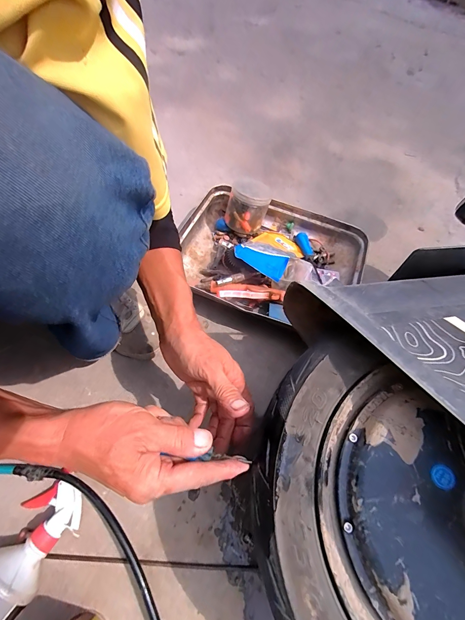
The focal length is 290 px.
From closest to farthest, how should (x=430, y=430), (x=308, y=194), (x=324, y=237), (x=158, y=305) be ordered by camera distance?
(x=430, y=430) → (x=158, y=305) → (x=324, y=237) → (x=308, y=194)

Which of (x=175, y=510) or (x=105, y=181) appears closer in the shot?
(x=105, y=181)

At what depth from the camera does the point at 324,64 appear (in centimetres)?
112.4

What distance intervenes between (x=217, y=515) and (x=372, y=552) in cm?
23.7

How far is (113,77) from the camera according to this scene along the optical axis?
0.651ft

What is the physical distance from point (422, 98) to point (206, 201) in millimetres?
970

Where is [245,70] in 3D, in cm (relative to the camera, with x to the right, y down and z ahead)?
(4.6, -85.3, 99.6)

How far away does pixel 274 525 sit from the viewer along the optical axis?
24.1 centimetres

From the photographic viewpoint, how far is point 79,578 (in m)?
0.36

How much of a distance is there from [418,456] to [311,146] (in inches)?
32.74

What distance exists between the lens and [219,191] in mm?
636

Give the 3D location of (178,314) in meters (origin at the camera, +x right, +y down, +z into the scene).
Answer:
(-0.064, 0.005, 0.337)

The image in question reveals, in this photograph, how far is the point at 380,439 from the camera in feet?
0.85

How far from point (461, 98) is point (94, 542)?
5.245ft

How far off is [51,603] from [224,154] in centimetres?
93.3

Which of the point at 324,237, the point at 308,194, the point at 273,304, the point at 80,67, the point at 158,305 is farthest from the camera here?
the point at 308,194

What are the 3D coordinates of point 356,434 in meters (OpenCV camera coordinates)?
(0.114, 0.114, 0.274)

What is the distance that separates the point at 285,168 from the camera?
2.514 ft

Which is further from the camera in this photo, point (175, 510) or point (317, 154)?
point (317, 154)

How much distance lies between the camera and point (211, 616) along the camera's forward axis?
35.8cm

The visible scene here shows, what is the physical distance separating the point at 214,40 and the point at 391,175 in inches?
37.54

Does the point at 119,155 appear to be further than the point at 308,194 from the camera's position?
No

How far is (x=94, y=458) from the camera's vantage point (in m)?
0.23
